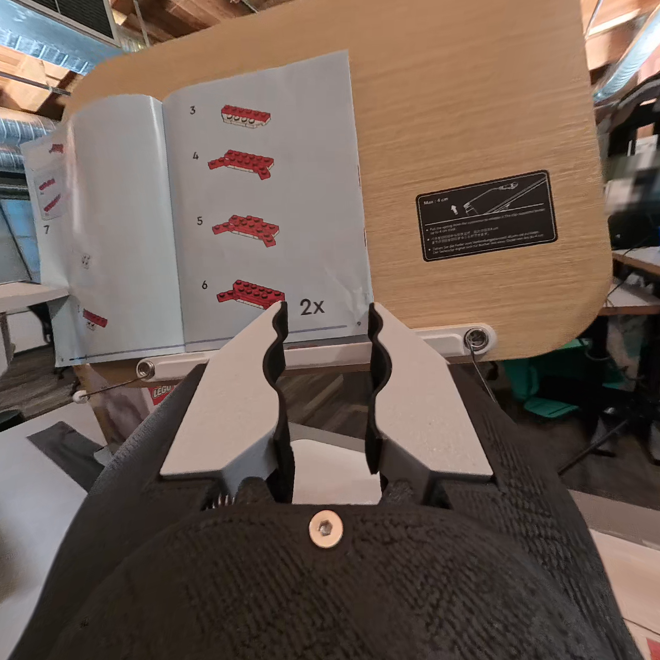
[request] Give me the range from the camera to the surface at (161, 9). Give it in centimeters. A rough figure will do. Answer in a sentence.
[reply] In camera coordinates, the surface at (161, 9) has a depth of 273 centimeters.
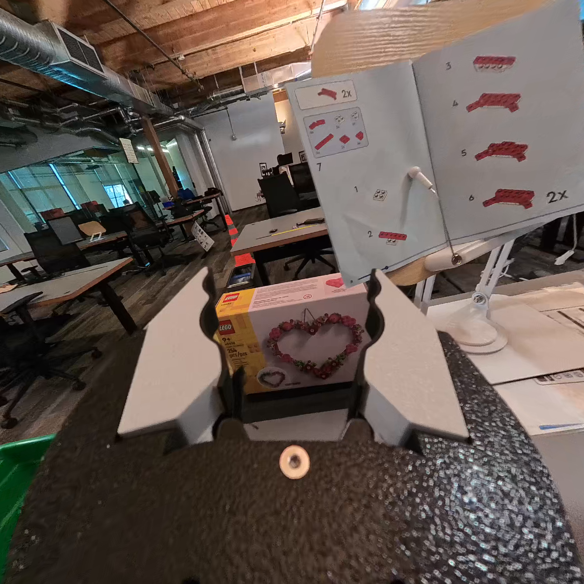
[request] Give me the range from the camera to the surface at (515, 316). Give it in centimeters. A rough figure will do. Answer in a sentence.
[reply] In camera coordinates, the surface at (515, 316) has a depth of 37 centimeters.
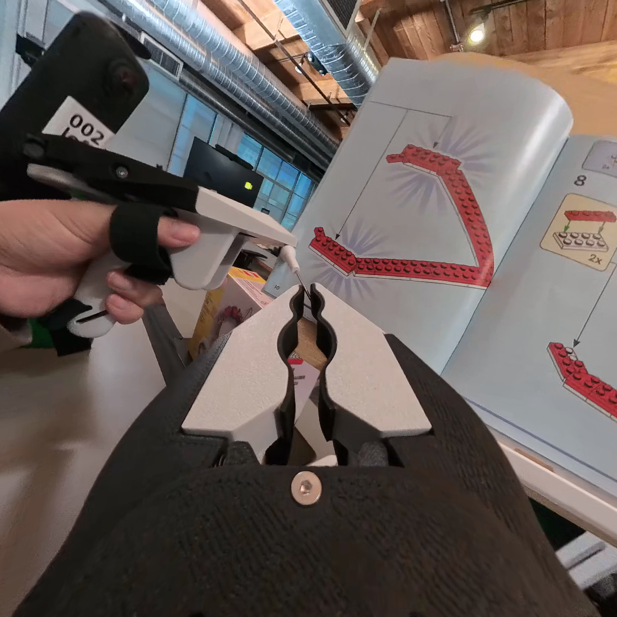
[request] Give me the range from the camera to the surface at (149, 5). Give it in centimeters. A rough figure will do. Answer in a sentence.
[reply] In camera coordinates, the surface at (149, 5) has a depth of 348 centimeters.
